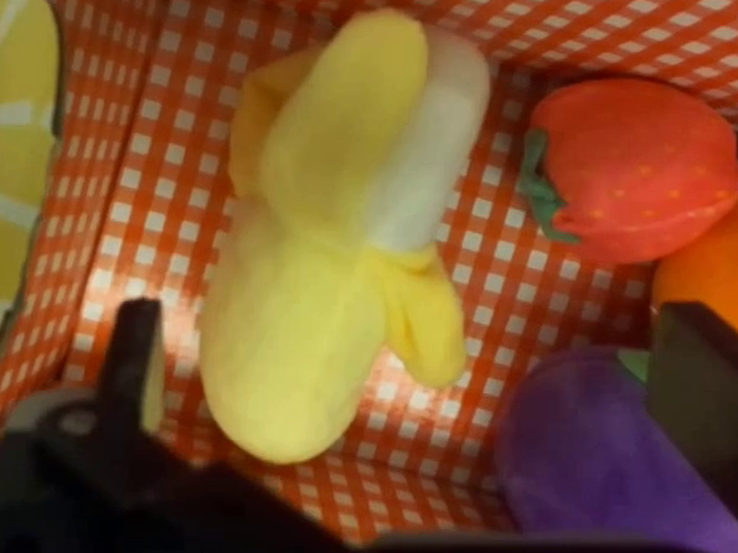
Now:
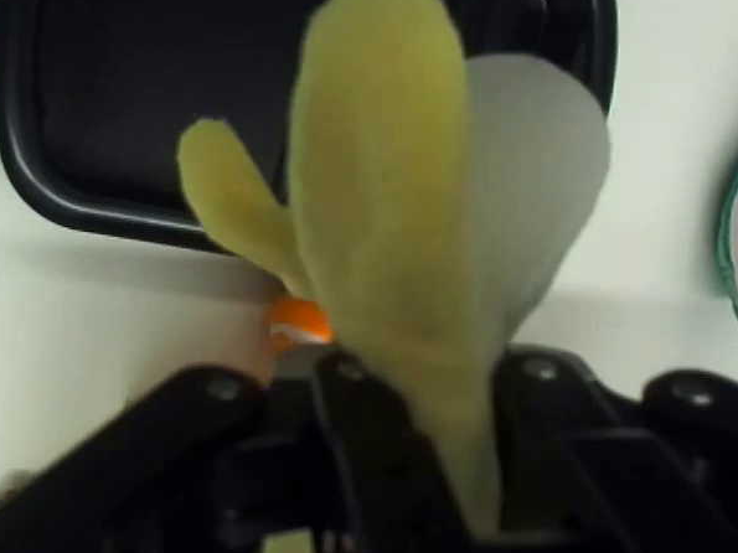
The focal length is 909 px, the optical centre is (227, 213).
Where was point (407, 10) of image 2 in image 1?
moved
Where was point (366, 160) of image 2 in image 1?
moved
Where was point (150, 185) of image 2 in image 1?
out of view
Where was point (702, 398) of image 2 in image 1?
on the gripper
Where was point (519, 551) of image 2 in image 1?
on the gripper
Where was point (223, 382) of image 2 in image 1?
on the gripper
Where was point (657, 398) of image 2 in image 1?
on the gripper
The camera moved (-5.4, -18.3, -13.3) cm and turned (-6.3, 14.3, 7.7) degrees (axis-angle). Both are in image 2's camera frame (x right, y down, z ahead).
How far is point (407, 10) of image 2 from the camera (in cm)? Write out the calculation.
Match in image 1: it moved, so can't triangulate
Estimated depth ≈ 12.6 cm
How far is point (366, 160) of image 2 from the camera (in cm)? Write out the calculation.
Match in image 1: it moved, so can't triangulate
Estimated depth ≈ 12.5 cm
